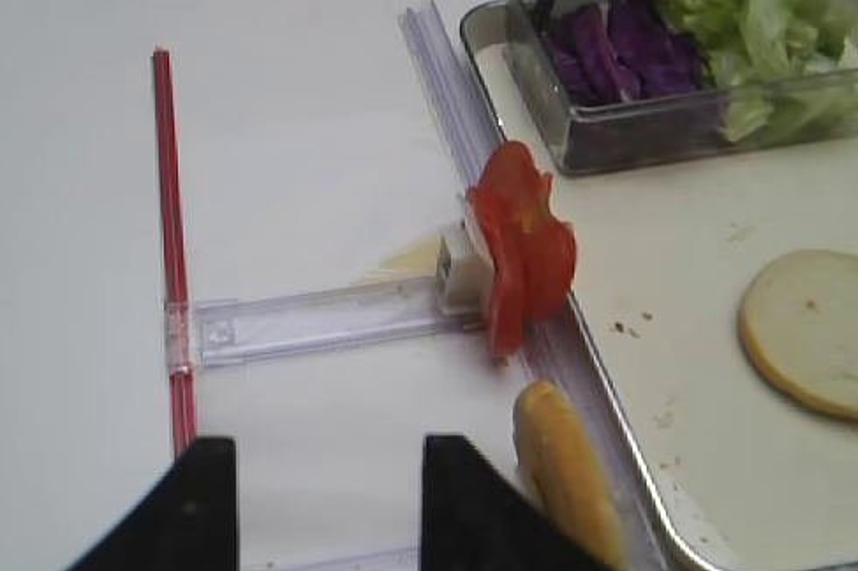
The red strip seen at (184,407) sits 28.6 cm from the gripper's fingertips.
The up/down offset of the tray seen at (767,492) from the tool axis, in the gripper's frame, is 13.7 cm down.
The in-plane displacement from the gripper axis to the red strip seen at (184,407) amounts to 6.3 cm left and 12.2 cm down.
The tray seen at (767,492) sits 30.7 cm from the gripper's fingertips.
